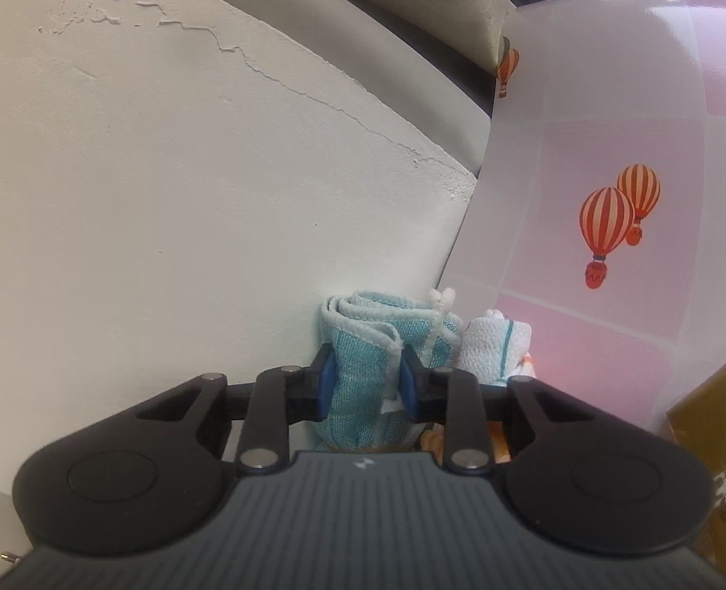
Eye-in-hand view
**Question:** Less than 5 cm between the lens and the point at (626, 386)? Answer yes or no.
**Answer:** no

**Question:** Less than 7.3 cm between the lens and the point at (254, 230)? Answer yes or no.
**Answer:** no

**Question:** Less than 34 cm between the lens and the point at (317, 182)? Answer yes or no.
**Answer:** yes

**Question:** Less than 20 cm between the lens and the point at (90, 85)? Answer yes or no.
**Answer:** yes

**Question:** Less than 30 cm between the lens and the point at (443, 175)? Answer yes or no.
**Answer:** yes

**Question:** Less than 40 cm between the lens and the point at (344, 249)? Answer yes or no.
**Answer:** yes

